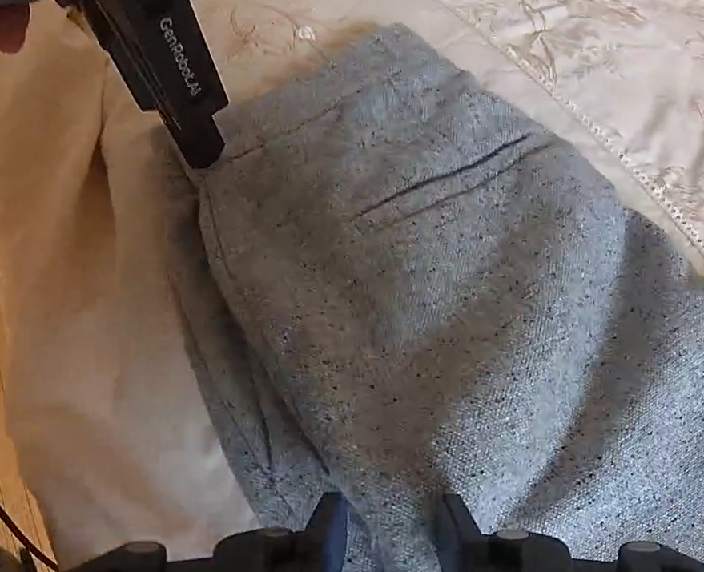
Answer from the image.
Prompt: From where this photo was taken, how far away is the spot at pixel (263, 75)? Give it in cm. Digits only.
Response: 33.2

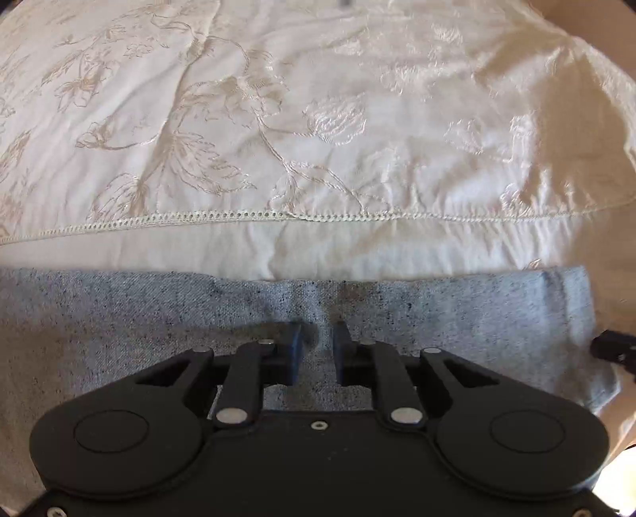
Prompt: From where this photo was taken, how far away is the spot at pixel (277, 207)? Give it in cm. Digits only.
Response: 18.7

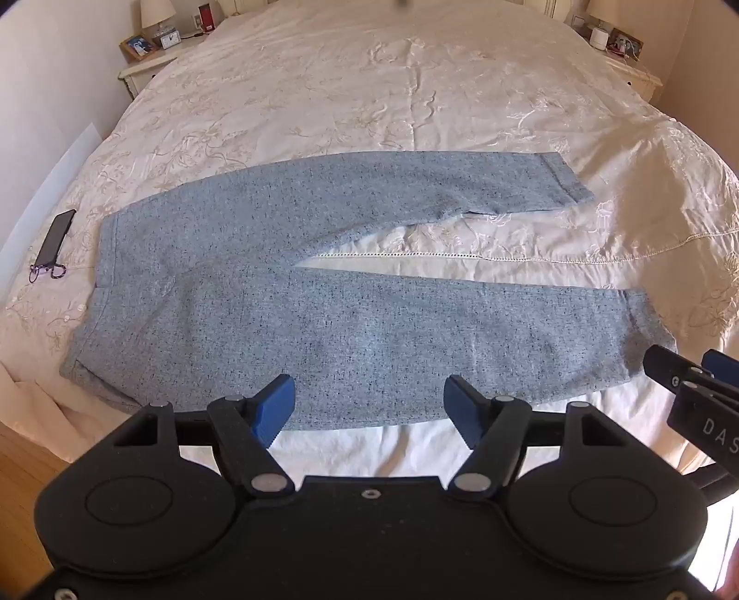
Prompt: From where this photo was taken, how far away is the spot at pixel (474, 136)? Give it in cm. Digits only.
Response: 59.0

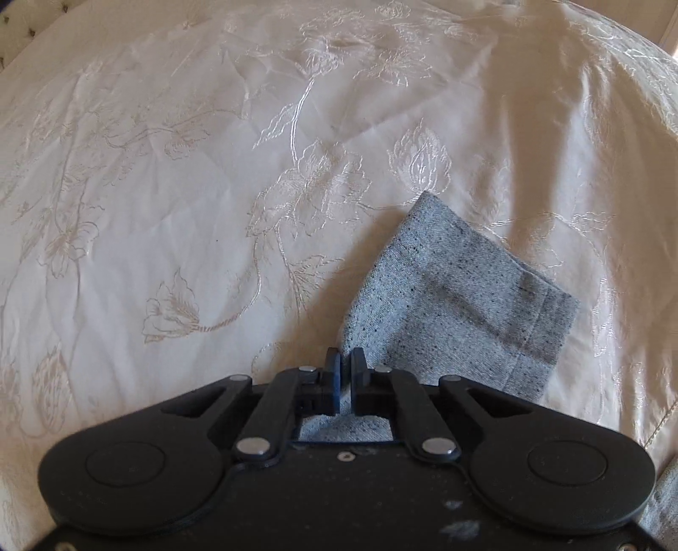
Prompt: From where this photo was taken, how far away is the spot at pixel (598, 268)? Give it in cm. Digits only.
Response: 16.6

